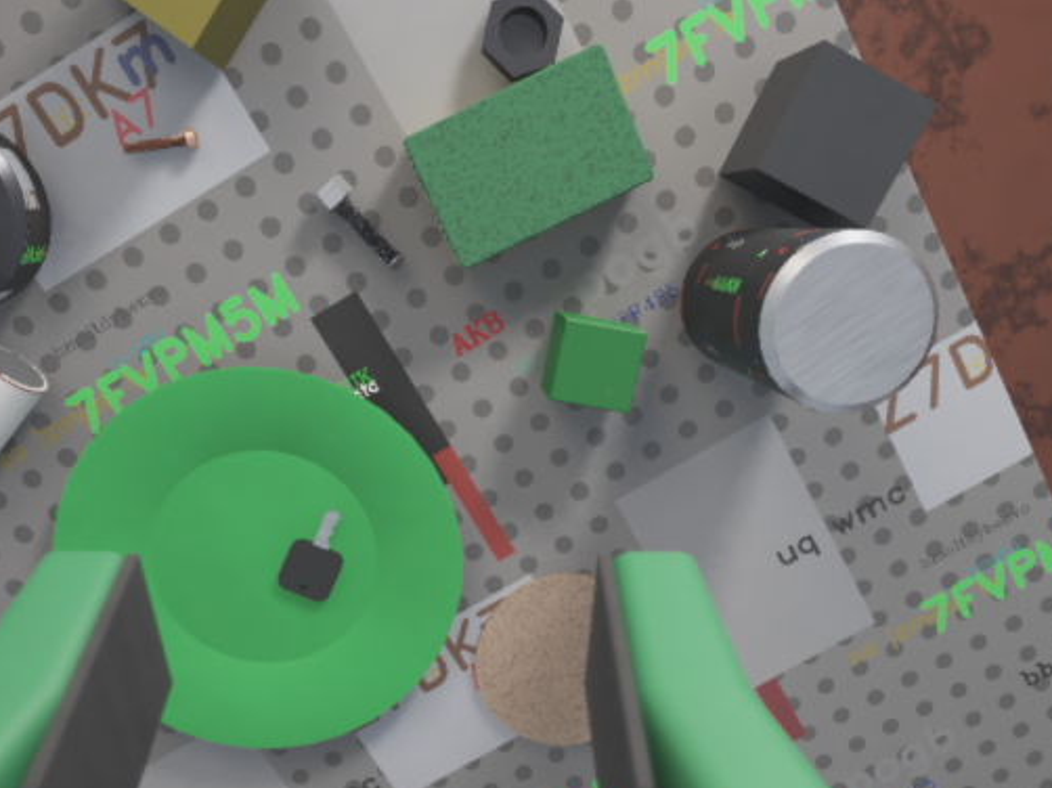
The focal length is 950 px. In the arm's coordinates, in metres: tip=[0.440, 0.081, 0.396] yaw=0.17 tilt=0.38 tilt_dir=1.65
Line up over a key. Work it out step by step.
Key: pixel (313, 564)
Spot straight below the gripper: (418, 313)
Offset right in the image ≈ -0.053 m
Offset up in the image ≈ -0.124 m
Image right, in the arm's axes = (cos(yaw), sin(yaw)) = (cos(0.17), sin(0.17)) = (0.986, 0.169)
Image up, in the arm's axes = (-sin(yaw), cos(yaw)) = (-0.169, 0.986)
Move = offset right × image right + offset up × image up = -0.053 × (0.986, 0.169) + (-0.124) × (-0.169, 0.986) = (-0.031, -0.131) m
Target = tip + move = (0.440, 0.081) + (-0.031, -0.131) = (0.409, -0.050) m
Length of the move = √((-0.031)² + (-0.131)²) = 0.135 m
Lined up already (within 0.02 m)? 0.135 ≥ 0.02, so no
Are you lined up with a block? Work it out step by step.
Block: pixel (594, 361)
Spot straight below the gripper: (418, 313)
Offset right in the image ≈ 0.079 m
Offset up in the image ≈ -0.018 m
Image right, in the arm's axes = (cos(yaw), sin(yaw)) = (cos(0.17), sin(0.17)) = (0.986, 0.169)
Image up, in the arm's axes = (-sin(yaw), cos(yaw)) = (-0.169, 0.986)
Move = offset right × image right + offset up × image up = 0.079 × (0.986, 0.169) + (-0.018) × (-0.169, 0.986) = (0.081, -0.004) m
Target = tip + move = (0.440, 0.081) + (0.081, -0.004) = (0.521, 0.077) m
Length of the move = √(0.081² + (-0.004)²) = 0.081 m
Lined up (within 0.02 m)? 0.081 ≥ 0.02, so no
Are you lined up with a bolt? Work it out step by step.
Bolt: pixel (346, 210)
Spot straight below the gripper: (418, 313)
Offset right in the image ≈ -0.032 m
Offset up in the image ≈ 0.046 m
Image right, in the arm's axes = (cos(yaw), sin(yaw)) = (cos(0.17), sin(0.17)) = (0.986, 0.169)
Image up, in the arm's axes = (-sin(yaw), cos(yaw)) = (-0.169, 0.986)
Move = offset right × image right + offset up × image up = -0.032 × (0.986, 0.169) + 0.046 × (-0.169, 0.986) = (-0.039, 0.040) m
Target = tip + move = (0.440, 0.081) + (-0.039, 0.040) = (0.401, 0.121) m
Length of the move = √((-0.039)² + 0.040²) = 0.056 m
Lined up (within 0.02 m)? 0.056 ≥ 0.02, so no
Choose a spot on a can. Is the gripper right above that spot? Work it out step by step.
Can: pixel (814, 313)
Spot straight below the gripper: (418, 313)
Offset right in the image ≈ 0.142 m
Offset up in the image ≈ 0.011 m
Image right, in the arm's axes = (cos(yaw), sin(yaw)) = (cos(0.17), sin(0.17)) = (0.986, 0.169)
Image up, in the arm's axes = (-sin(yaw), cos(yaw)) = (-0.169, 0.986)
Move = offset right × image right + offset up × image up = 0.142 × (0.986, 0.169) + 0.011 × (-0.169, 0.986) = (0.138, 0.035) m
Target = tip + move = (0.440, 0.081) + (0.138, 0.035) = (0.578, 0.116) m
Length of the move = √(0.138² + 0.035²) = 0.142 m
Lined up (within 0.02 m)? 0.142 ≥ 0.02, so no
